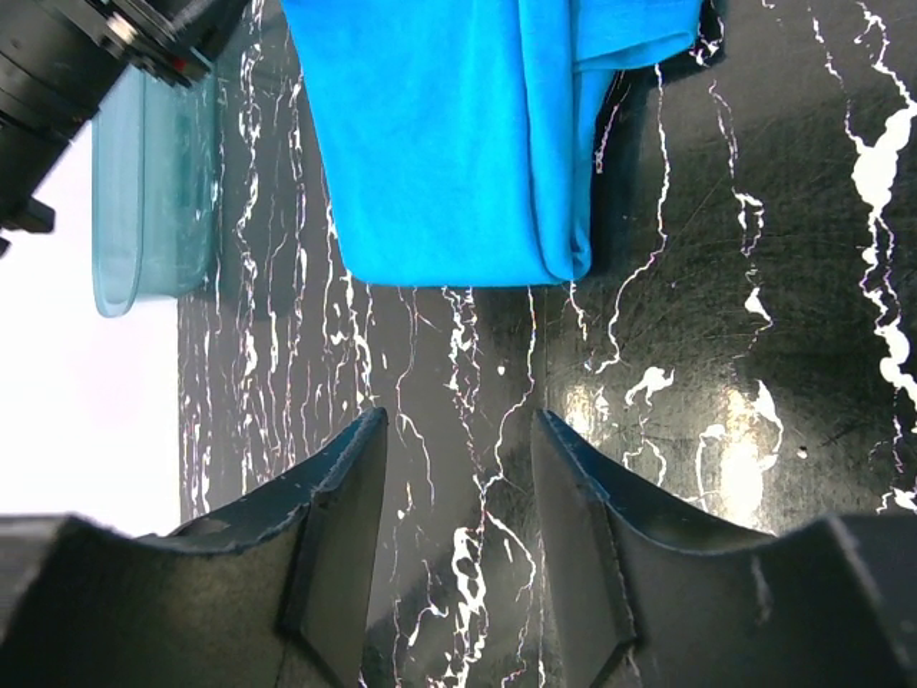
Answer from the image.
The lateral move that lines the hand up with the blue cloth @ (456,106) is 1 mm left.
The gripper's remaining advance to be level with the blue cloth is 152 mm.
